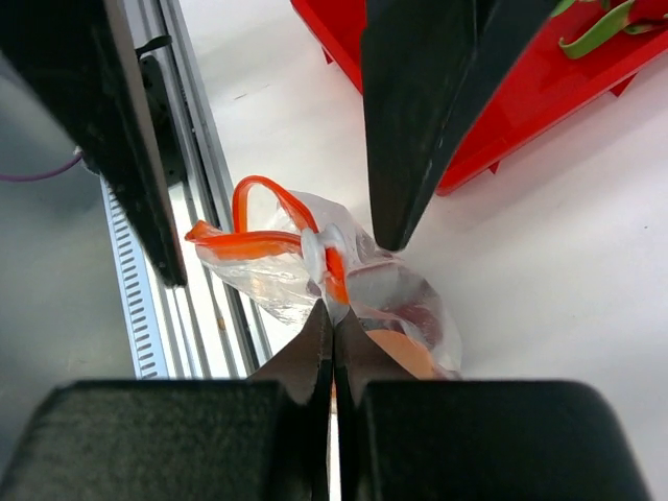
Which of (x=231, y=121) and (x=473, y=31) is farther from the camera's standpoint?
(x=231, y=121)

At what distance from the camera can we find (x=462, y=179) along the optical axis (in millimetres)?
353

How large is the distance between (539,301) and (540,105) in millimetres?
202

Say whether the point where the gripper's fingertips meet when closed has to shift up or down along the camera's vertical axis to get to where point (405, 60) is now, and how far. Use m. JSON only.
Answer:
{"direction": "up", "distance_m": 0.067}

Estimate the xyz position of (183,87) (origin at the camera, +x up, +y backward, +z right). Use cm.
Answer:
(22.4, -54.1, -20.7)

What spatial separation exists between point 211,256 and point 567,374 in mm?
335

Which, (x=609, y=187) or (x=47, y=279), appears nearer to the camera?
(x=609, y=187)

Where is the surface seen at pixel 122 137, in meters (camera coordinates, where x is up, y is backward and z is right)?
(0.021, -0.072, -0.038)

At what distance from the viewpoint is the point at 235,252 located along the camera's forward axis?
0.174 metres

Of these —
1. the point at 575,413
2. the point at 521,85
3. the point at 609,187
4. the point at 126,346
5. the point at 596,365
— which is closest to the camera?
the point at 575,413

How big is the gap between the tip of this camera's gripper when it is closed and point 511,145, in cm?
27.5

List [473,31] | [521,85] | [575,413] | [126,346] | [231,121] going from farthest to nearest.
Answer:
[231,121] → [126,346] → [521,85] → [473,31] → [575,413]

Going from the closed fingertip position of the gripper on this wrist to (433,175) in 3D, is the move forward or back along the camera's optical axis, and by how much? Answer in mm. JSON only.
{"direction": "back", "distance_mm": 44}

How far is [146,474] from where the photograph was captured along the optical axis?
0.099 ft

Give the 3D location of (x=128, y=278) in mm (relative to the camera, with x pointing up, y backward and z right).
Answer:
(-28, -489, -252)

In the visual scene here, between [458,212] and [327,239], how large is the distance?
0.333 metres

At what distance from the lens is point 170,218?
9.2cm

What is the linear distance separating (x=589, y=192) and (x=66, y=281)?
60.7cm

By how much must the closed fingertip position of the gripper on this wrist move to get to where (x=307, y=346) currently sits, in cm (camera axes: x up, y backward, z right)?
(-0.3, 5.0, -0.6)

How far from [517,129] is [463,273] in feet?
0.464

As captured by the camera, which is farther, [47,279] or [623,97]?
[47,279]

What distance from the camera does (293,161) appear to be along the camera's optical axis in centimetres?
47.6

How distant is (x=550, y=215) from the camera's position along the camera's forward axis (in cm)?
40.0

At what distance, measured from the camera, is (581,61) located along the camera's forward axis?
0.420 m

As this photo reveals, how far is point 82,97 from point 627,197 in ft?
1.495

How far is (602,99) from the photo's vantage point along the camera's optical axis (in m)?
0.415

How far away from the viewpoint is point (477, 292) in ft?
1.308
